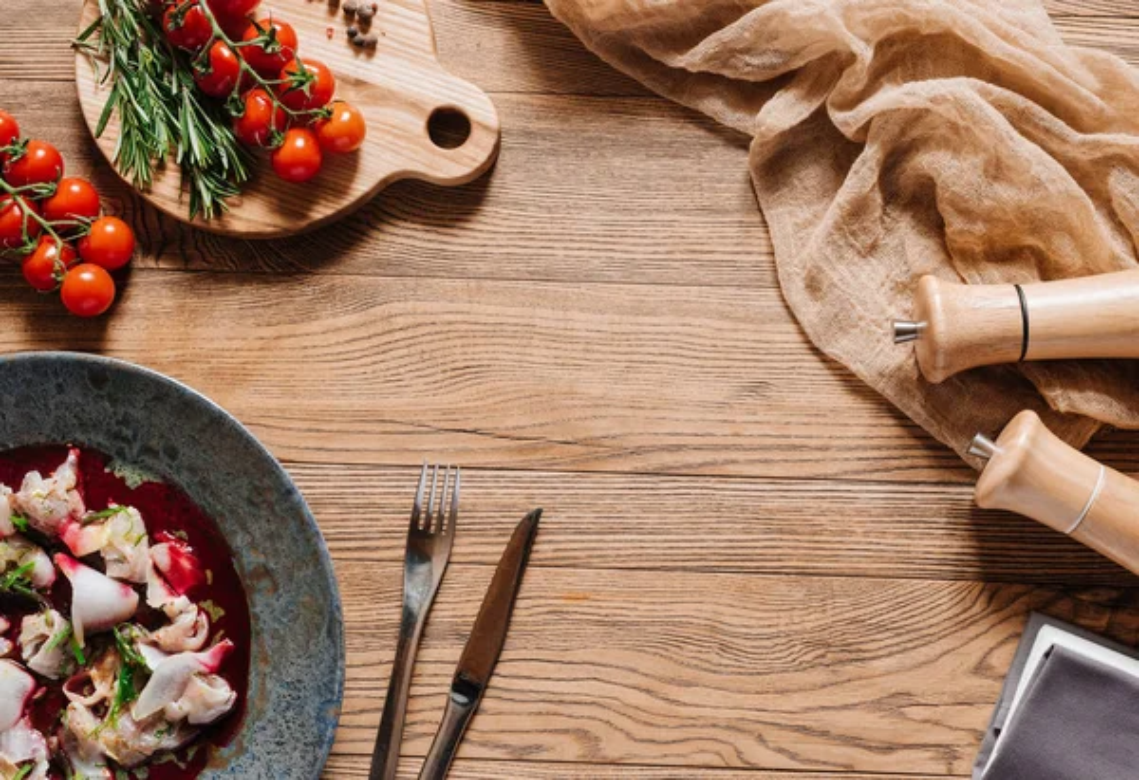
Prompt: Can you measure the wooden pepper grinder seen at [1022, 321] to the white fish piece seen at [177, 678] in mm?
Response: approx. 507 millimeters

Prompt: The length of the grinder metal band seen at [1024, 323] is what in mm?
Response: approx. 42 millimeters

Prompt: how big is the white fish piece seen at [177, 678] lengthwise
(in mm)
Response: approx. 67 millimeters

